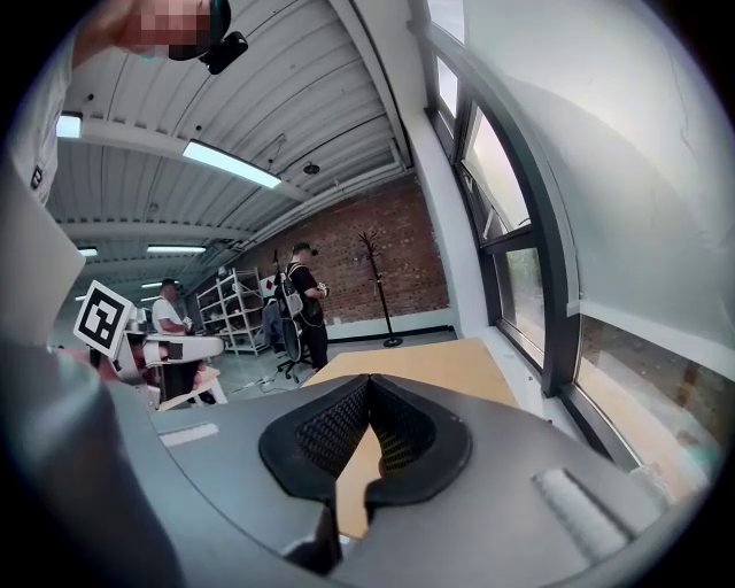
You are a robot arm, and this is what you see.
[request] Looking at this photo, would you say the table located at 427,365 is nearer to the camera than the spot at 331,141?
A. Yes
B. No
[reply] A. Yes
